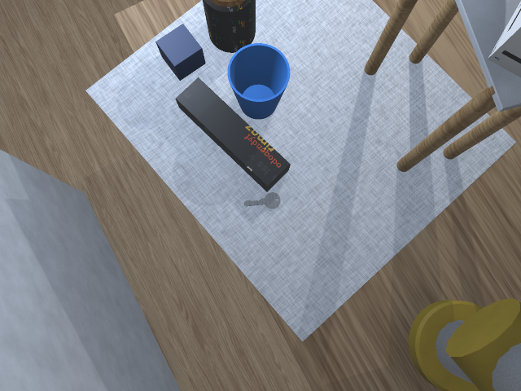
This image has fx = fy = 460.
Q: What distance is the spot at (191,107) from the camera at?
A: 650 mm.
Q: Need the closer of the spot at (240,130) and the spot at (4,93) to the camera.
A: The spot at (240,130).
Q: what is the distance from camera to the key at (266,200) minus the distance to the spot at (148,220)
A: -716 mm.
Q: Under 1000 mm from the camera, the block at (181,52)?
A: Yes.
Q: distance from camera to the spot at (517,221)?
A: 664 mm.
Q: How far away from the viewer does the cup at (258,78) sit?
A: 677 mm.
